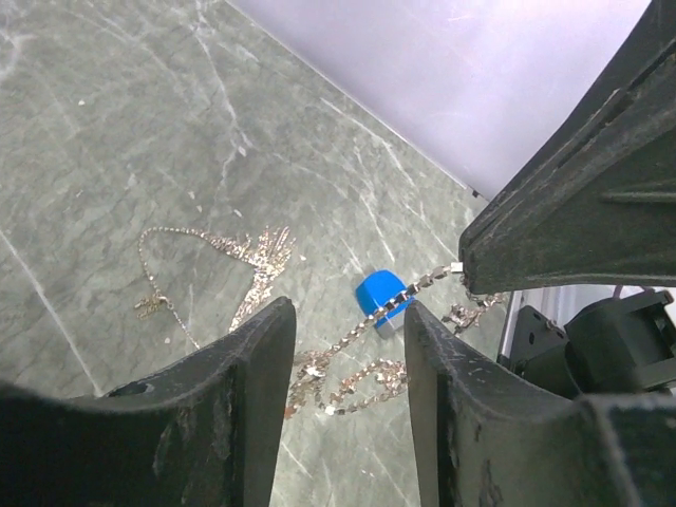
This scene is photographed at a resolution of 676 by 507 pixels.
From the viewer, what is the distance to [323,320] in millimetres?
376

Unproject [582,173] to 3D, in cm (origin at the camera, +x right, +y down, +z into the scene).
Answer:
(5.2, -1.7, 9.3)

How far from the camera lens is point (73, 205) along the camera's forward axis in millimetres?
334

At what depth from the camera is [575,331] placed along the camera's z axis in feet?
1.170

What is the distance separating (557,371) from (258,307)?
0.850 feet

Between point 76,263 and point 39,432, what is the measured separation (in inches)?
12.23

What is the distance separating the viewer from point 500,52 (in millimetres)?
523

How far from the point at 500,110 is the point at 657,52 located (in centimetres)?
50.8

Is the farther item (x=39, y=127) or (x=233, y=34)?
(x=233, y=34)

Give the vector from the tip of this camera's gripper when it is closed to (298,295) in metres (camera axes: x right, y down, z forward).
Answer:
(-0.036, 0.016, 0.229)

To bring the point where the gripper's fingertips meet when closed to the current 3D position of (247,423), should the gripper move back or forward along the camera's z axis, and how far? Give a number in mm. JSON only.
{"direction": "back", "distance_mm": 58}

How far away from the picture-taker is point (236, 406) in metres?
0.084

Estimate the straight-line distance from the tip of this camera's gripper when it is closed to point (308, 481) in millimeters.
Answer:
202

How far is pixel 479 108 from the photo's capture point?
57.3cm

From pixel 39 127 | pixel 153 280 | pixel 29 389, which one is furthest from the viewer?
pixel 39 127

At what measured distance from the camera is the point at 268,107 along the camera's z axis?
495 mm

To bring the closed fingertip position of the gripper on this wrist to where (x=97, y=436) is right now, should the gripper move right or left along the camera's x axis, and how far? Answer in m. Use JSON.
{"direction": "left", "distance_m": 0.027}

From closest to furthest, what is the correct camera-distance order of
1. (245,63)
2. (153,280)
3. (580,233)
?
1. (580,233)
2. (153,280)
3. (245,63)

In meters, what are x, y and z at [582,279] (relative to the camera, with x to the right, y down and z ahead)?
(0.061, 0.006, 0.109)

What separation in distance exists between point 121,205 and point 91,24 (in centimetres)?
21.2

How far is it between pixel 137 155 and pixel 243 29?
0.259 meters

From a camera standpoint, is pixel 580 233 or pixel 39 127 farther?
pixel 39 127

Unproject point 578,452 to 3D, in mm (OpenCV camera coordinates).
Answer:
(19, 16, 35)

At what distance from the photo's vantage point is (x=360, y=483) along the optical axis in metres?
0.314

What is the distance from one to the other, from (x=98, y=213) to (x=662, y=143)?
0.346 meters

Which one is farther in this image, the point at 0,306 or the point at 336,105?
the point at 336,105

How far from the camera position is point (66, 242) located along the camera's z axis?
0.318m
